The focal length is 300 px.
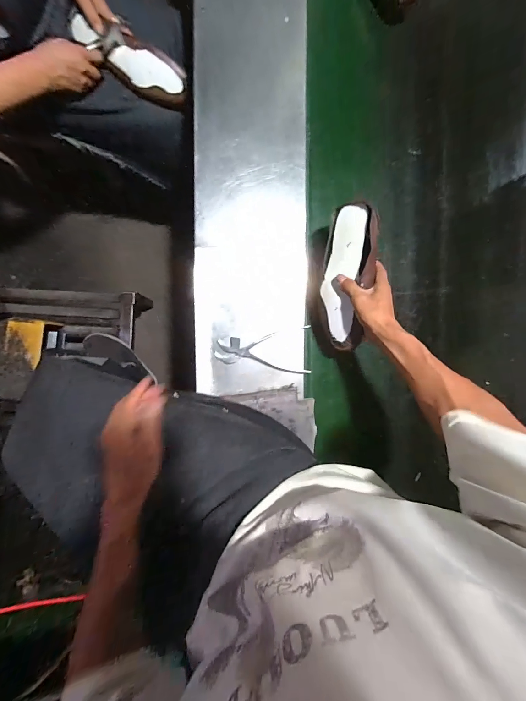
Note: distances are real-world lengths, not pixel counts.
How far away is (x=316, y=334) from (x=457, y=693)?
554 millimetres

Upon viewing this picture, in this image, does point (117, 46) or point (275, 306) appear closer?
point (275, 306)

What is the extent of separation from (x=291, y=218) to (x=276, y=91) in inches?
9.72

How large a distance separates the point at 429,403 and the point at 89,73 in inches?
37.45

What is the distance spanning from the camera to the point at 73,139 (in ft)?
2.59

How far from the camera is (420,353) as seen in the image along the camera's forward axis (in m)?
0.45

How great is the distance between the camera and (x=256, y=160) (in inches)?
23.88

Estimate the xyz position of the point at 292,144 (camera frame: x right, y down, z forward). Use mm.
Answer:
(60, -416, 613)

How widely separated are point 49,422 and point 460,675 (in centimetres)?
69.8

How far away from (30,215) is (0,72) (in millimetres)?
566

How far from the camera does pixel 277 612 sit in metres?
0.23

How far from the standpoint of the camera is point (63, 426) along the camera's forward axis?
63.7cm

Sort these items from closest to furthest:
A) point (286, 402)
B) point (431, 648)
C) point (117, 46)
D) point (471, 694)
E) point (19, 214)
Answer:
point (471, 694) → point (431, 648) → point (286, 402) → point (117, 46) → point (19, 214)

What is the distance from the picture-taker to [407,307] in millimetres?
676

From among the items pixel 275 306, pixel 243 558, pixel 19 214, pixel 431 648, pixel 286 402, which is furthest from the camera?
pixel 19 214

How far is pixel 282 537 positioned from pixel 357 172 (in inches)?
27.63

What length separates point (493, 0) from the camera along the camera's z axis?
831 mm

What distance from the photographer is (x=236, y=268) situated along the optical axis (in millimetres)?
609

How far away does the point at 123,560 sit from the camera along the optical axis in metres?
0.38

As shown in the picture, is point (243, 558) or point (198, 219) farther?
point (198, 219)

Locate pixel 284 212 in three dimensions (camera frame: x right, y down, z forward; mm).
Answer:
(44, -280, 617)

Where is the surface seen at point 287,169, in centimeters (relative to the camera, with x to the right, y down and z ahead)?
(4.8, -36.5, 61.2)

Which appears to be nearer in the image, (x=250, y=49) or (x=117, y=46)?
(x=250, y=49)
